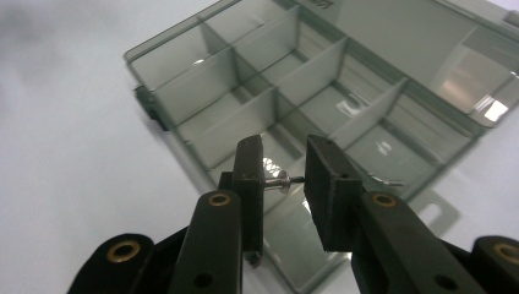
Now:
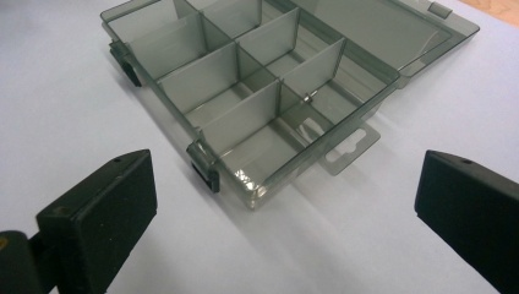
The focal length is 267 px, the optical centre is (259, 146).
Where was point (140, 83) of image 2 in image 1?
[167, 129]
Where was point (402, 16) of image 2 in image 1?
[469, 29]
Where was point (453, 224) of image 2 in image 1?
on the gripper
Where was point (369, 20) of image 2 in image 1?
[426, 36]
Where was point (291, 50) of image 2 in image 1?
[335, 81]
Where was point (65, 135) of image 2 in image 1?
[93, 188]
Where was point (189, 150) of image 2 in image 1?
hidden
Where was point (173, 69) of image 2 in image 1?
[202, 107]
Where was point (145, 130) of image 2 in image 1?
[175, 183]
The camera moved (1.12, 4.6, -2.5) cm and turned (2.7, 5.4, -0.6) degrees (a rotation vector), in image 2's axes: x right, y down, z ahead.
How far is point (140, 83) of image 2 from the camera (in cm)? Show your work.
Match in image 1: (167, 129)
Lens distortion: small
With the camera's turn undone = (167, 129) rotated by (-2.7, -5.4, 0.6) degrees = (138, 140)
Parallax in y = 140 − 83 = 57 px
Pixels from centre = 140 − 146 = -6 px
Depth = (focal length × move down − pixels from centre × move ahead) ÷ parallax = (267 × 4.6 − (-6) × (-2.5)) ÷ 57 = (1228.2 − 15) ÷ 57 = 1213.2 ÷ 57 = 21.3 cm
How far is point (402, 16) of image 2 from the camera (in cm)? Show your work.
Match in image 1: (469, 29)
Lens distortion: small
With the camera's turn undone = (469, 29) rotated by (-2.7, -5.4, 0.6) degrees = (429, 53)
Parallax in y = 53 − 16 = 37 px
Pixels from centre = 53 − 146 = -93 px
Depth = (focal length × move down − pixels from centre × move ahead) ÷ parallax = (267 × 4.6 − (-93) × (-2.5)) ÷ 37 = (1228.2 − 232.5) ÷ 37 = 995.7 ÷ 37 = 26.9 cm
